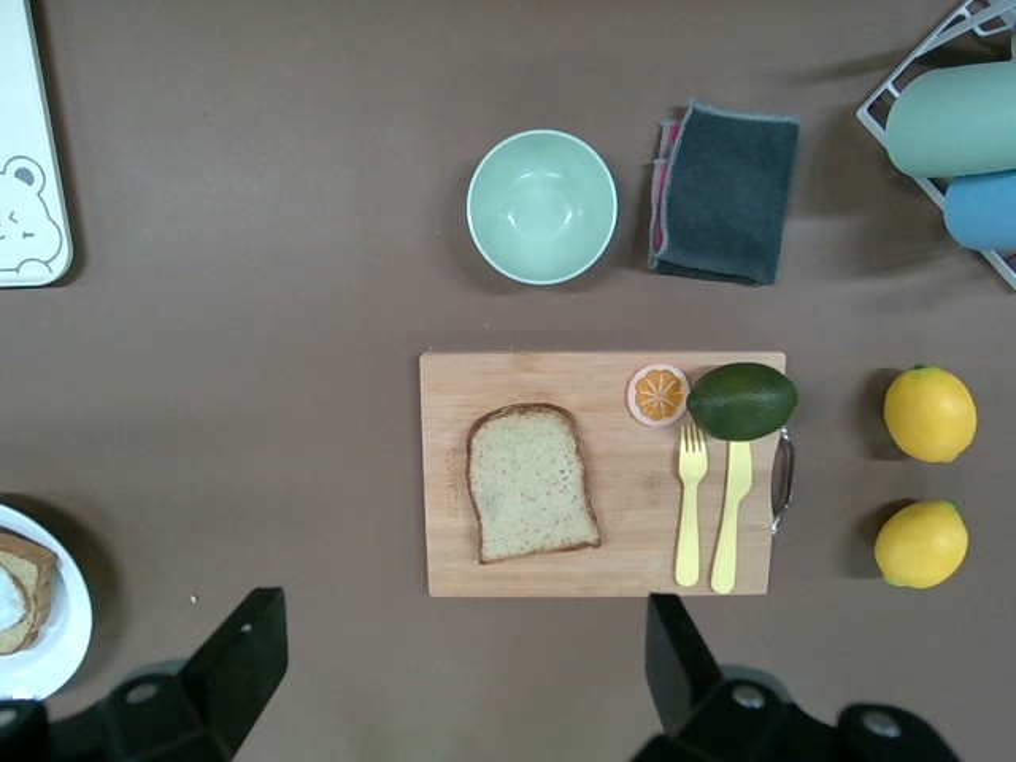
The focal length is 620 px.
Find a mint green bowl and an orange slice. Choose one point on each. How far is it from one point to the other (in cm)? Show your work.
Mint green bowl: pixel (542, 199), depth ≈ 52.5 cm
Orange slice: pixel (658, 389), depth ≈ 54.9 cm
Gap across the image ≈ 19.4 cm
Depth gap = 54.9 - 52.5 = 2.4 cm
Straight-line distance = sqrt(gap across the image^2 + depth gap^2) = sqrt(19.4^2 + 2.4^2) = 19.5 cm
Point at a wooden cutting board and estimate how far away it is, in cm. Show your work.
Pixel: (629, 456)
Edges: (603, 353), (603, 596)
Size in pixels = 596 - 353 = 243 px
Real size ≈ 23.6 cm
Distance from the camera = focal length * real size / size in pixels = 620 * 23.6 / 243 = 60.2 cm
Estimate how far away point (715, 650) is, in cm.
61.5
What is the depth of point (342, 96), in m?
0.525
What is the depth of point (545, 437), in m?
0.552
